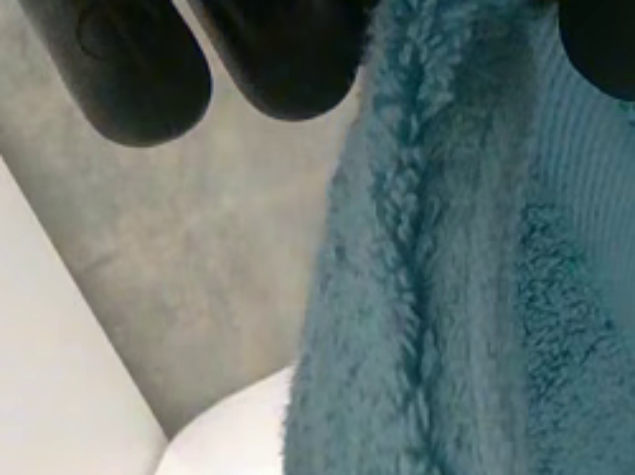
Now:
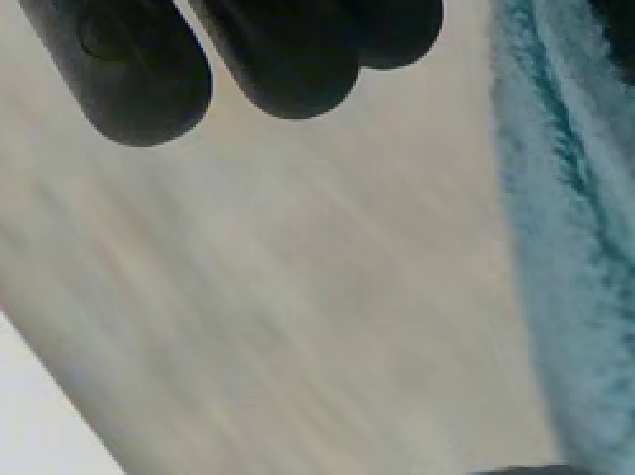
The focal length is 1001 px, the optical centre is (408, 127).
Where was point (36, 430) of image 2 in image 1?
out of view
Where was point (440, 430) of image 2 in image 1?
[237, 135]
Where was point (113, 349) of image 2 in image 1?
out of view
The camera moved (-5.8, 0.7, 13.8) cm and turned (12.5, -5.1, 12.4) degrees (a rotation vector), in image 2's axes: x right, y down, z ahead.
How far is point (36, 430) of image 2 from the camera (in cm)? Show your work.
Match in image 1: out of view, so can't triangulate
Depth ≈ 53.3 cm
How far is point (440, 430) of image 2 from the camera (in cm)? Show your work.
Match in image 1: (237, 135)
Lens distortion: small
Without the rotation = (237, 135) rotated by (-12.5, 5.1, -12.4) degrees = (353, 382)
Disparity in x = 353 − 440 = -87 px
Pixels from centre = 353 − 408 = -55 px
Depth = (focal length × move right − pixels from centre × move ahead) / disparity = (1001 × (-5.8) − (-55) × 13.8) / (-87) = (-5805.8 − (-759)) / (-87) = -5046.8 / (-87) = 58.0 cm
